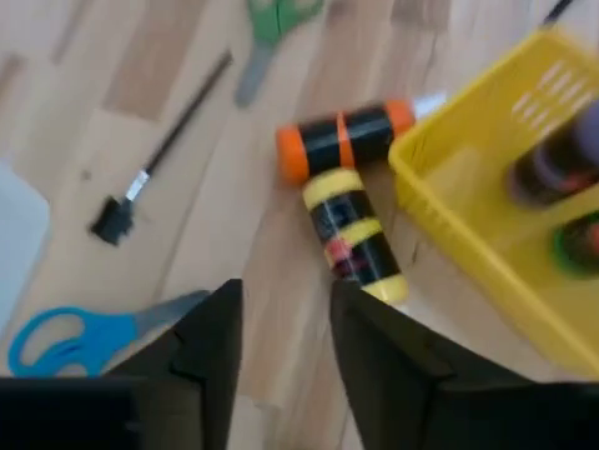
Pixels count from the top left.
Question: Project the fingertip-to-dark-handled brush at (156, 158) vector onto the approach axis: how long is it, in centimetres? A rough figure will do. Use a full sentence.
Answer: Along the tool axis, the dark-handled brush at (156, 158) sits beyond the tool tip by 17 cm.

Question: Would a move to the left bring the gripper in line with the purple bottle at (573, 143)? Answer yes or no.
Answer: no

Question: How far am I from the orange paint bottle at (341, 135), measured at the fingertips, in centimetres? A rough figure will do. Use a full sentence.
Answer: From the fingertips, the distance to the orange paint bottle at (341, 135) comes to 14 cm.

Question: In the wrist-mounted camera's picture, how far above or below the tool's aim does the purple bottle at (573, 143) appear, in centimetres? A rough figure will do. Use a full sentence.
Answer: From the hand camera's perspective, the purple bottle at (573, 143) is offset from the gripper centerline by 3 cm up.

Question: Estimate the distance between the fingertips and the blue scissors at (70, 338). I need it in centimetres. A rough figure will do. Reply in plain English.
Answer: Distance from the fingertips to the blue scissors at (70, 338): 18 cm.

Question: how far to strafe and how far to raise or lower to aim at the dark-handled brush at (156, 158)
I need it in centimetres. A rough figure will do. Use a full sentence.
Answer: The end effector points straight at the dark-handled brush at (156, 158) after shifting 7 cm left and 0 cm up.

Question: Give the lateral move that would center the gripper on the yellow paint bottle at (352, 238). I need it in centimetres. A rough figure will do. Use a full sentence.
Answer: The left-right offset of the yellow paint bottle at (352, 238) with respect to the end effector is 4 cm right.

